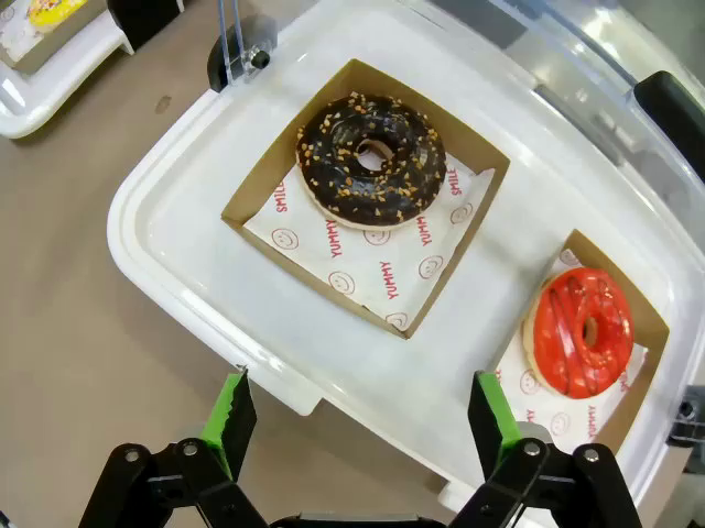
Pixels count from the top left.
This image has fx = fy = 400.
Depth to the spot at [686, 150], please. Roughly is fine. Reply in plain English.
=> Measured from the camera, the spot at [686, 150] is 0.08 m away.
Camera distance of the spot at [52, 216]? Roughly is fine. Reply in plain English.
=> The distance between the lens and the spot at [52, 216] is 0.24 m.
Say the depth of the spot at [392, 331]. Roughly is fine. Reply in plain English.
=> The depth at the spot at [392, 331] is 0.24 m.
What depth does the camera see the spot at [122, 187] at? Roughly is fine. Reply in plain English.
=> The distance from the camera to the spot at [122, 187] is 0.22 m.
distance the spot at [600, 275] and the spot at [52, 216]
Roughly is fine. Reply in plain English.
=> The Euclidean distance from the spot at [600, 275] to the spot at [52, 216] measures 0.40 m.
Report the depth value at the spot at [418, 451]. Roughly is fine. Reply in plain English.
=> The depth at the spot at [418, 451] is 0.23 m.
